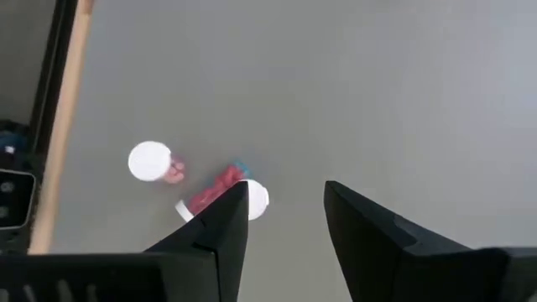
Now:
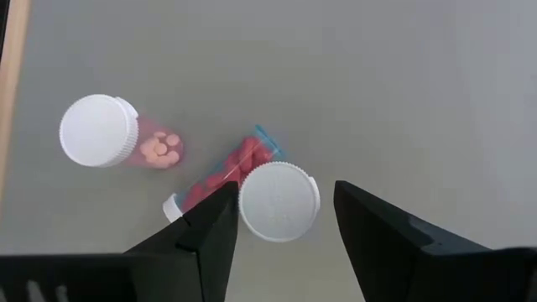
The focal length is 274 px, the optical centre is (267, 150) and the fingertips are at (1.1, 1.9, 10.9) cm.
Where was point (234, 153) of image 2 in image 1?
[220, 174]
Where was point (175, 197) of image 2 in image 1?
[183, 202]
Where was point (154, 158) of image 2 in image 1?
[169, 176]
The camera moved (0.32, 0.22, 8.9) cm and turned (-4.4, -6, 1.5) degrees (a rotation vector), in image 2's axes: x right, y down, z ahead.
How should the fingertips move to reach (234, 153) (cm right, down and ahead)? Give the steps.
Match in image 1: (220, 174)
Lens distortion: small
Corrected for the turn = (220, 174) rotated by (4.4, 6, -1.5) degrees = (250, 154)
Parallax in x = 250 - 234 = 16 px
Pixels from centre = 250 - 267 = -17 px
Depth = (focal length * move right - pixels from centre * move ahead) / parallax = (274 * 0.32 - (-17) * 8.9) / 16 = (87.68 - (-151.3)) / 16 = 238.98 / 16 = 14.9 cm
Right of the camera = (x - centre x) * depth / focal length = (234 - 267) * 14.9 / 274 = -1.8 cm
Down from the camera = (y - centre y) * depth / focal length = (153 - 150) * 14.9 / 274 = 0.2 cm
Offset = (right, down, depth) - fingertips = (-1.8, 0.2, 14.9) - (1.1, 1.9, 10.9) = (-2.9, -1.7, 4.0) cm
Would closing now pinch that exact spot? no
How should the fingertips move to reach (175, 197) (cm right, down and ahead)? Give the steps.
Match in image 1: (183, 202)
Lens distortion: small
Corrected for the turn = (183, 202) rotated by (4.4, 6, -1.5) degrees = (215, 181)
Parallax in x = 215 - 175 = 40 px
Pixels from centre = 215 - 267 = -52 px
Depth = (focal length * move right - pixels from centre * move ahead) / parallax = (274 * 0.32 - (-52) * 8.9) / 40 = (87.68 - (-462.8)) / 40 = 550.48 / 40 = 13.8 cm
Right of the camera = (x - centre x) * depth / focal length = (175 - 267) * 13.8 / 274 = -4.6 cm
Down from the camera = (y - centre y) * depth / focal length = (197 - 150) * 13.8 / 274 = 2.4 cm
Offset = (right, down, depth) - fingertips = (-4.6, 2.4, 13.8) - (1.1, 1.9, 10.9) = (-5.7, 0.5, 2.9) cm
Would closing now pinch that exact spot? no
